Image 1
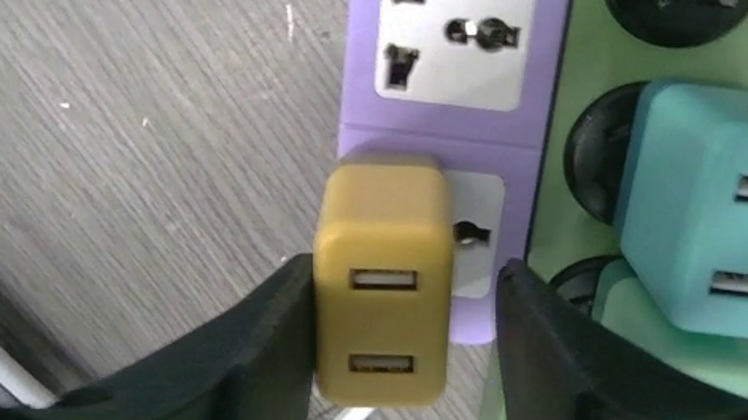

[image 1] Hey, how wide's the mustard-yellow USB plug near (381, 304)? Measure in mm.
Roughly 25 millimetres.
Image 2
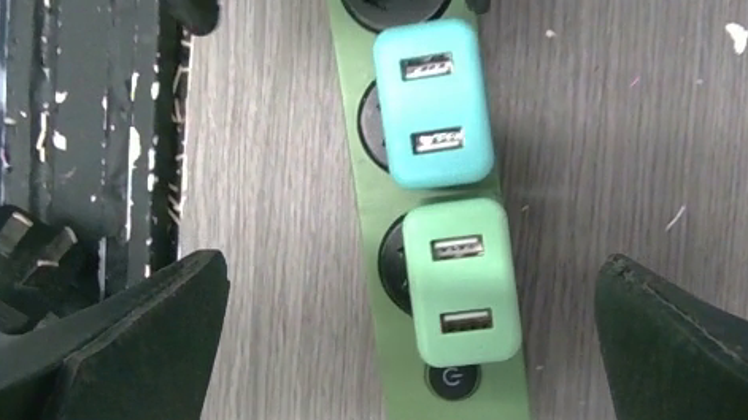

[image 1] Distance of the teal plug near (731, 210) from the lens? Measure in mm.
Close to 117 millimetres.
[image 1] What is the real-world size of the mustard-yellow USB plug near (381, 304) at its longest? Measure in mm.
It's 50 millimetres long.
